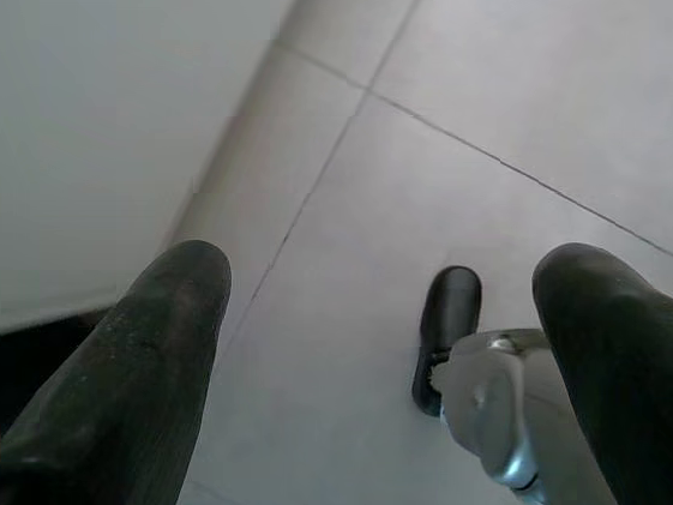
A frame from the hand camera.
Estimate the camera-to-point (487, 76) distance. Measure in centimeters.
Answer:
62.5 cm
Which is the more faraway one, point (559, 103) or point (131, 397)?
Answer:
point (559, 103)
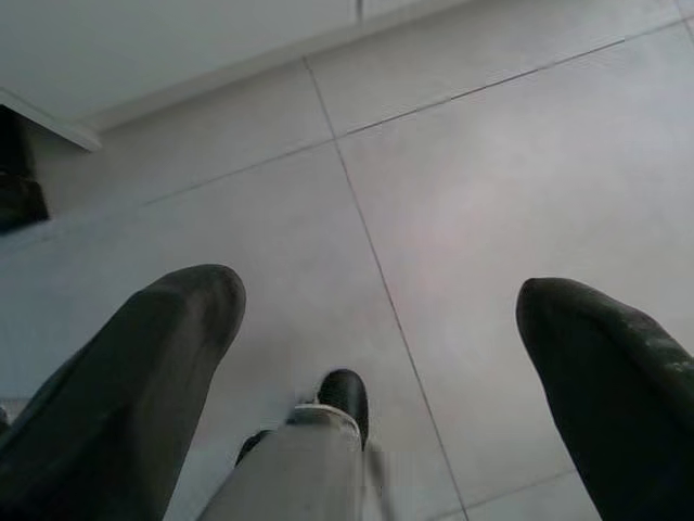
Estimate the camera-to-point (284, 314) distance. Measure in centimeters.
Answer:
64.5 cm
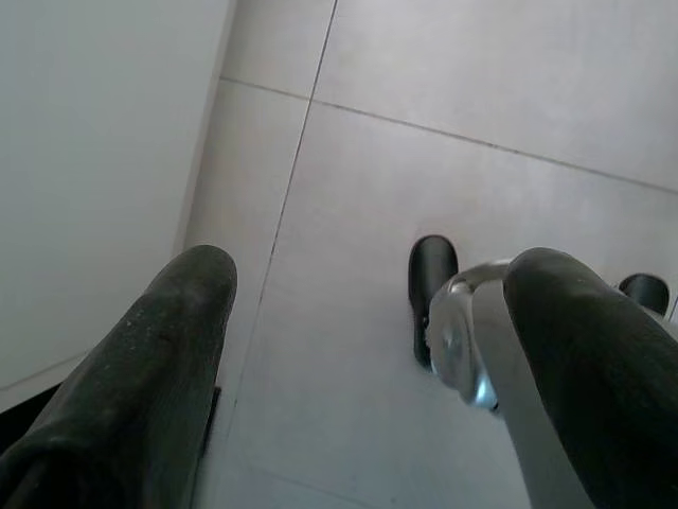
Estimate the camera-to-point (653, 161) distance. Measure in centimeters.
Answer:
58.4 cm
